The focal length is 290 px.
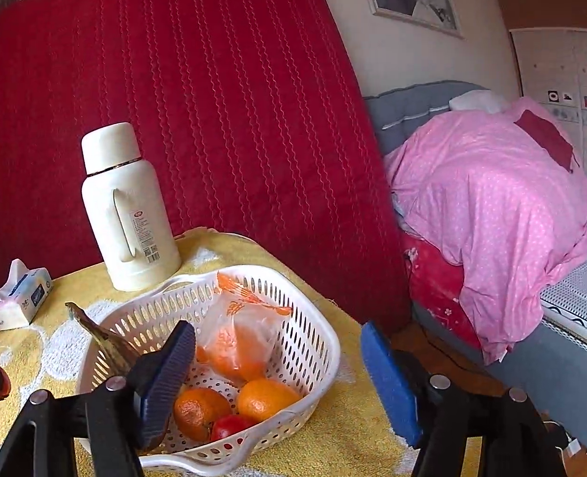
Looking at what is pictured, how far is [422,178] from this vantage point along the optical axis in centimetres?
114.8

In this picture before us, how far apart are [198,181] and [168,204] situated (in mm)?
124

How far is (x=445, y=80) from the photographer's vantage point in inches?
62.33

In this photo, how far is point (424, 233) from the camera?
1104mm

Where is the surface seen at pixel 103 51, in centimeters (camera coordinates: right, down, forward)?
(-66.7, -69.1, 71.0)

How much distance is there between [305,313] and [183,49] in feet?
3.46

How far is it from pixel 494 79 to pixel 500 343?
265.3 centimetres

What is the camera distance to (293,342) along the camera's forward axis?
20.6 centimetres

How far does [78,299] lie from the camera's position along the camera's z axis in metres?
0.36

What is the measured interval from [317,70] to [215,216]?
27.69 inches

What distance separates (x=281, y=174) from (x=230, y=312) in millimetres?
825

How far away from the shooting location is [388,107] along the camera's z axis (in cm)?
134.7

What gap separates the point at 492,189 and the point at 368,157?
1.655 ft

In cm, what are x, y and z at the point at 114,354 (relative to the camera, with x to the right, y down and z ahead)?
(-13.0, 8.4, 16.9)

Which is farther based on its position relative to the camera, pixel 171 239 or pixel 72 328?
pixel 171 239

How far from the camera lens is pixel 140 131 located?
2.662 feet

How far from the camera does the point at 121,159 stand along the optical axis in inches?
13.36

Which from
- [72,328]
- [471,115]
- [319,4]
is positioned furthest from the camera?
[471,115]

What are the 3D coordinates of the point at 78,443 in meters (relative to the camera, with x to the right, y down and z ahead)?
(-0.174, 0.167, 0.140)

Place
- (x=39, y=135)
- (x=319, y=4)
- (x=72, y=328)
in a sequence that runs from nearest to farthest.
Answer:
1. (x=72, y=328)
2. (x=39, y=135)
3. (x=319, y=4)

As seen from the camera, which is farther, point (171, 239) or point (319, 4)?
point (319, 4)

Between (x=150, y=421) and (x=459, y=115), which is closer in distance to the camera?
(x=150, y=421)

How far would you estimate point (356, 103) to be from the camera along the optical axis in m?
1.08
